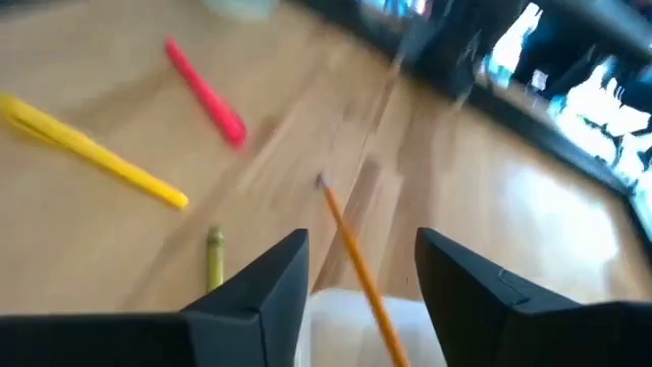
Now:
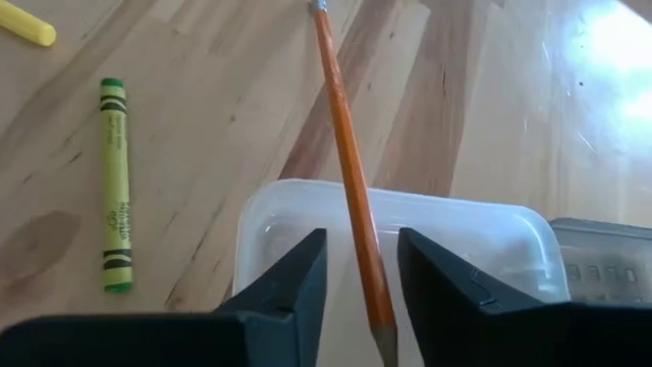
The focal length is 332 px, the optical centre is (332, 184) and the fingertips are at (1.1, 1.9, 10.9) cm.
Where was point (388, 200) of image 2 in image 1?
[391, 305]
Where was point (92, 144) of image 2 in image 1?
[202, 267]
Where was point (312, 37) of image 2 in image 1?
[323, 204]
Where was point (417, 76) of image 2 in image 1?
[397, 221]
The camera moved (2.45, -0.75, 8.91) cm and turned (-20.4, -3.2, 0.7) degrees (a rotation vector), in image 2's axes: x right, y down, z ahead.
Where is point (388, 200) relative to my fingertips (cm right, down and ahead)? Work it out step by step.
Match in image 1: (391, 305)
Lens distortion: small, but there's too little parallax to triangulate reliably
Depth ≈ 15.7 cm
Right of the camera = (x - centre x) × depth / focal length = (388 - 332) × 15.7 / 332 = 2.6 cm
Down from the camera = (y - centre y) × depth / focal length = (200 - 184) × 15.7 / 332 = 0.8 cm
From the fingertips = (right, down, depth) - fingertips = (2.6, 0.8, 15.7) - (1.1, 1.9, 10.9) = (1.5, -1.1, 4.8) cm
Is that point where the fingertips would close? no
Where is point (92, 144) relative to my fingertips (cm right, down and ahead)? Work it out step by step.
Match in image 1: (202, 267)
Lens distortion: small
Corrected for the turn = (202, 267) rotated by (20.4, 3.2, -0.7) degrees = (226, 148)
Shift in x = 226 - 92 = 134 px
Pixels from centre = 226 - 332 = -106 px
Depth = (focal length × move right - pixels from centre × move ahead) / shift = (332 × 2.45 - (-106) × 8.91) / 134 = (813.4 - (-944.46)) / 134 = 1757.86 / 134 = 13.1 cm
Right of the camera = (x - centre x) × depth / focal length = (92 - 332) × 13.1 / 332 = -9.5 cm
Down from the camera = (y - centre y) × depth / focal length = (144 - 184) × 13.1 / 332 = -1.6 cm
From the fingertips = (right, down, depth) - fingertips = (-9.5, -1.6, 13.1) - (1.1, 1.9, 10.9) = (-10.6, -3.5, 2.2) cm
Is that point where the fingertips would close? no
